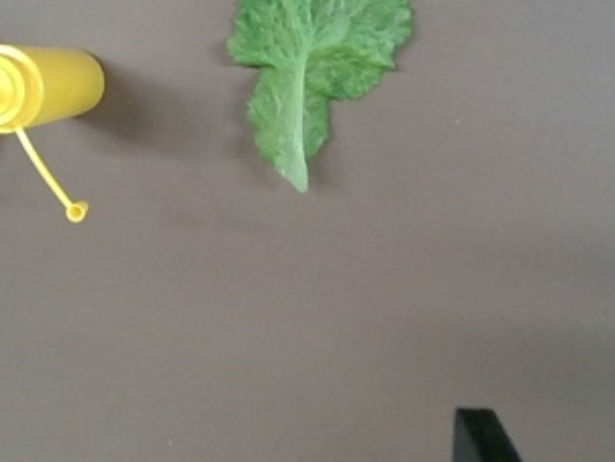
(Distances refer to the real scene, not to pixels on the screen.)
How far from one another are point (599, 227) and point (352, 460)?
0.815ft

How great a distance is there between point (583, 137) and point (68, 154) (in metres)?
0.365

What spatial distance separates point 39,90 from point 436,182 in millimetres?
281

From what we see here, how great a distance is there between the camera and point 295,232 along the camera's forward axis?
0.573 meters

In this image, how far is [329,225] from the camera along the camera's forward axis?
572mm

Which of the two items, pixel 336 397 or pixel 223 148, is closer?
pixel 223 148

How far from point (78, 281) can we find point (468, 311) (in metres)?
0.284

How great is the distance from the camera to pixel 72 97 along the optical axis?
47.7 cm

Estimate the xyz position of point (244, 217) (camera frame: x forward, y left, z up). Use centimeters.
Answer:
(57.1, 4.6, 1.1)

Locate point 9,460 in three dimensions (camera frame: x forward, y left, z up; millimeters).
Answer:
(614, 227, -173)

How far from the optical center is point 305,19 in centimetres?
51.9

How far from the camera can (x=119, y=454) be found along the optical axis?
61.2cm

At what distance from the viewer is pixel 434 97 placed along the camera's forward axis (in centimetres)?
55.1

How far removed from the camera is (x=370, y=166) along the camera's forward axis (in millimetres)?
562

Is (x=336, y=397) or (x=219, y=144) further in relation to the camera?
(x=336, y=397)

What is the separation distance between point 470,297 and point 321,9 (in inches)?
9.12

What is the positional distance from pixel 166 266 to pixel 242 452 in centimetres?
15.2

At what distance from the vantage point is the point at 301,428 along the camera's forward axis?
1.988 feet

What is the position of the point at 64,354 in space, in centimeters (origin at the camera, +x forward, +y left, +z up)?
(59.4, 18.1, -9.0)

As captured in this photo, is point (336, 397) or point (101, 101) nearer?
point (101, 101)

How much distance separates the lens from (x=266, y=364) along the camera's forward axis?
59.5cm
